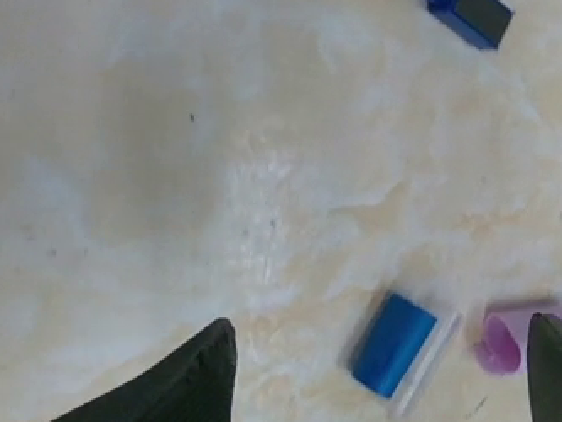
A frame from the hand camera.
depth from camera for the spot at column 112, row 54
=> 18.9 centimetres
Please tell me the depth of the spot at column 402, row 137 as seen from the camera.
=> 22.7 centimetres
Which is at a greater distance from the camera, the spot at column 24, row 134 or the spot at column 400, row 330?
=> the spot at column 400, row 330
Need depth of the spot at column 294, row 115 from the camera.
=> 21.1 centimetres
